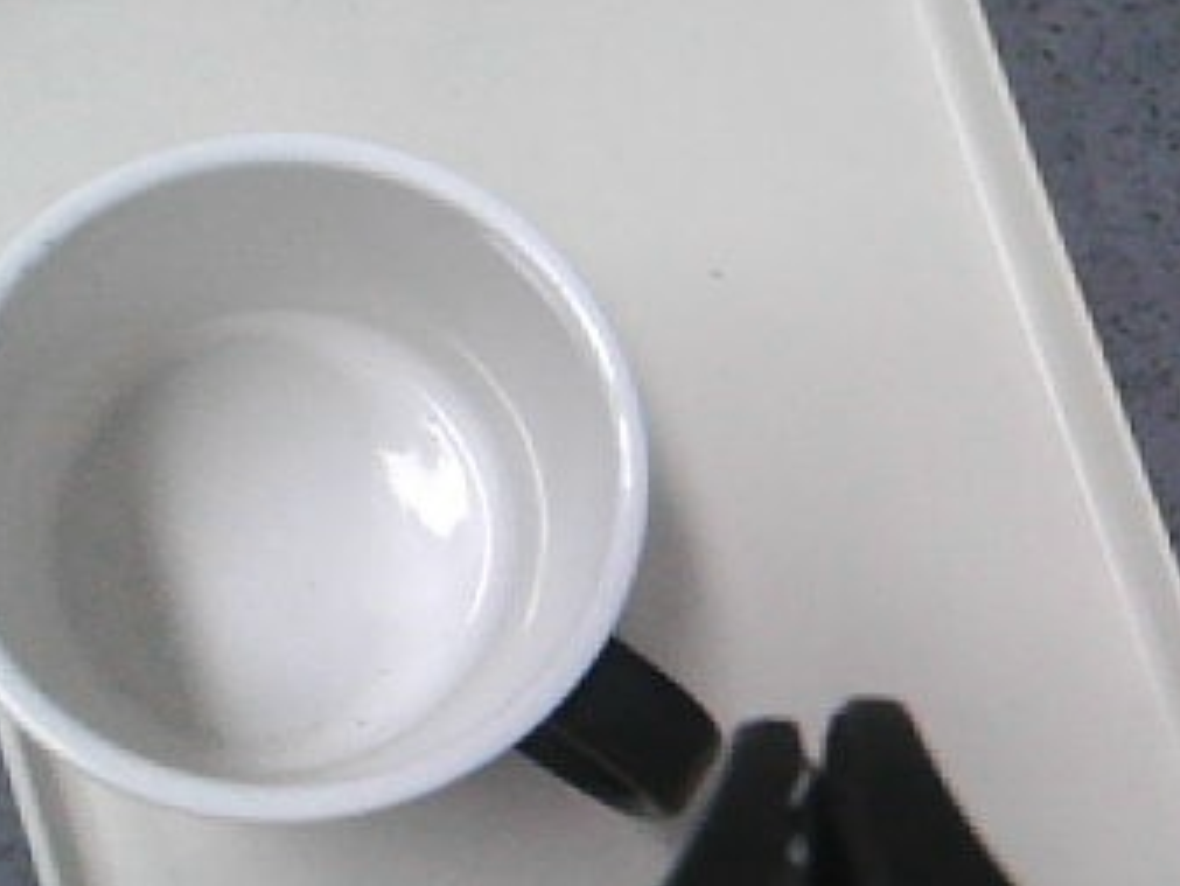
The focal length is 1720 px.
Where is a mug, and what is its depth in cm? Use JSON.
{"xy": [278, 450], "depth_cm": 30.9}
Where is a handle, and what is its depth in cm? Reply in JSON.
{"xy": [628, 737], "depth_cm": 25.4}
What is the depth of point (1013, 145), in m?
0.368
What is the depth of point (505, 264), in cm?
24.9
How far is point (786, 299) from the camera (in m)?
0.356
